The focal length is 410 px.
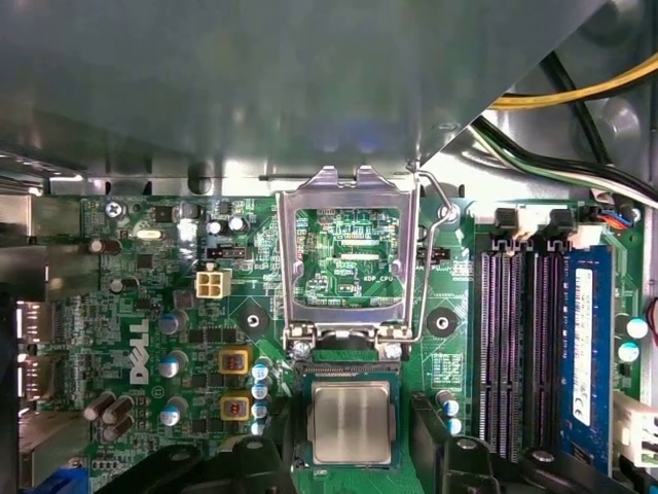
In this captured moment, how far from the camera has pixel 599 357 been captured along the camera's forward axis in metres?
0.133

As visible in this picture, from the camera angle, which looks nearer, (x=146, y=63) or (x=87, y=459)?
(x=146, y=63)

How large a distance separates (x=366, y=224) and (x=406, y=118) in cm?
7.6

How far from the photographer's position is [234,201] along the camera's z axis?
6.42 inches

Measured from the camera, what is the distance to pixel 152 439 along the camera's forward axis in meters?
0.164

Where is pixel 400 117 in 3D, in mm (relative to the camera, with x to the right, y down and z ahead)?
(15, -29, 88)

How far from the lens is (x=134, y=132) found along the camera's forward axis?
0.332 feet

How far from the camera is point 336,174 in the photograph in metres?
0.134

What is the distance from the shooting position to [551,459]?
0.103 meters

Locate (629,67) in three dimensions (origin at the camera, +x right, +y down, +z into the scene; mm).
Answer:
(127, -78, 170)

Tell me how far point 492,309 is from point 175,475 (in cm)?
12.5

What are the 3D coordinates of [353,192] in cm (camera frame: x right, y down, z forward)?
(0.8, -2.0, 13.7)

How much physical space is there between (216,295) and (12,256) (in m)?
0.067

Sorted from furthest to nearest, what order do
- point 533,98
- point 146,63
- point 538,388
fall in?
point 538,388, point 533,98, point 146,63

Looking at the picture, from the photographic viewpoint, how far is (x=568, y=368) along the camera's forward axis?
0.150 metres

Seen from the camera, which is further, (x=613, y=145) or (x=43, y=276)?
(x=613, y=145)

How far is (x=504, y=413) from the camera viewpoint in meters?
0.160

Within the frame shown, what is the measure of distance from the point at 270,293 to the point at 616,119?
6.39 inches

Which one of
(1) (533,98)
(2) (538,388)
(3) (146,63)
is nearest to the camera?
(3) (146,63)

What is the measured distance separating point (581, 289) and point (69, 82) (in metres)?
0.159

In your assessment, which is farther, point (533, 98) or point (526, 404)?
point (526, 404)

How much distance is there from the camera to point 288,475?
3.60 inches

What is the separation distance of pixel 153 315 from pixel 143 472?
0.083m
